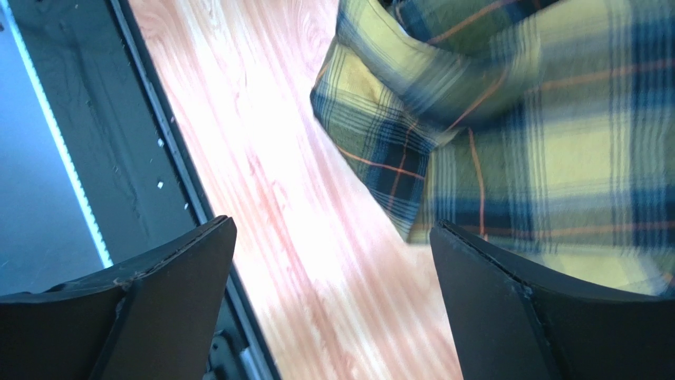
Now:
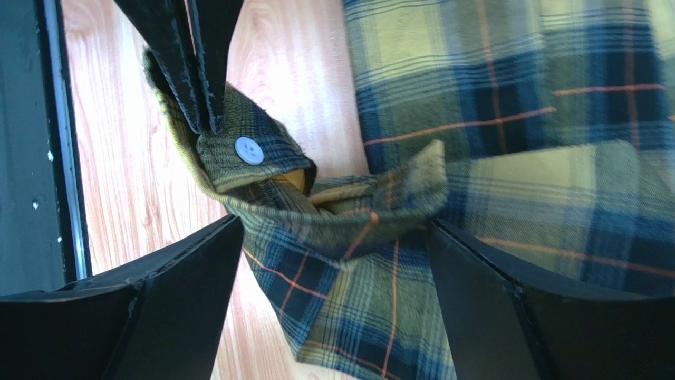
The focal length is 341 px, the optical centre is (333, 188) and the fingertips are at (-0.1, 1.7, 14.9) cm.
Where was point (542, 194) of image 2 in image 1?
[585, 27]
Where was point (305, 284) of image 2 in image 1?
[409, 169]
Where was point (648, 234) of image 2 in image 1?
out of view
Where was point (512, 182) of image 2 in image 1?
[556, 28]
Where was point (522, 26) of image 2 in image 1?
out of view
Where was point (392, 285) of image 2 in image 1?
[472, 155]
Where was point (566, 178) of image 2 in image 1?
[603, 8]
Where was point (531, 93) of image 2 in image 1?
out of view
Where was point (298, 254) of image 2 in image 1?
[400, 146]
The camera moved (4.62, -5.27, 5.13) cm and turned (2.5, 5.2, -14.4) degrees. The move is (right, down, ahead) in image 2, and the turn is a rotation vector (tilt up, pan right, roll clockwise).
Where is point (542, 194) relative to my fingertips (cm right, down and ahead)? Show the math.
In image 1: (585, 27)
Lens distortion: small
Corrected for the turn = (585, 27) rotated by (-2.5, -5.2, 14.4) degrees = (564, 112)
Parallax in y = 112 − 194 = -82 px
Pixels from centre = 112 − 188 = -76 px
Depth = (focal length × move down − pixels from centre × move ahead) ÷ parallax = (341 × (-5.27) − (-76) × 5.13) ÷ (-82) = (-1797.07 − (-389.88)) ÷ (-82) = -1407.19 ÷ (-82) = 17.2 cm
Right of the camera ≈ 10.7 cm
Down from the camera ≈ 0.3 cm
From the fingertips = (right, down, depth) − fingertips = (10.7, 0.3, 17.2) − (-0.1, 1.7, 14.9) = (10.8, -1.4, 2.3) cm
Between the fingers? no
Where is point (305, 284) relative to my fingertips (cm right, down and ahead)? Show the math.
In image 1: (409, 169)
Lens distortion: small
Corrected for the turn = (409, 169) rotated by (-2.5, -5.2, 14.4) degrees = (378, 199)
Parallax in y = 199 − 284 = -85 px
Pixels from centre = 199 − 188 = 11 px
Depth = (focal length × move down − pixels from centre × move ahead) ÷ parallax = (341 × (-5.27) − 11 × 5.13) ÷ (-85) = (-1797.07 − 56.43) ÷ (-85) = -1853.5 ÷ (-85) = 21.8 cm
Right of the camera = (x − centre x) × depth ÷ focal length = (305 − 333) × 21.8 ÷ 341 = -1.8 cm
Down from the camera = (y − centre y) × depth ÷ focal length = (284 − 188) × 21.8 ÷ 341 = 6.1 cm
From the fingertips = (right, down, depth) − fingertips = (-1.8, 6.1, 21.8) − (-0.1, 1.7, 14.9) = (-1.7, 4.4, 6.9) cm
Between the fingers? no
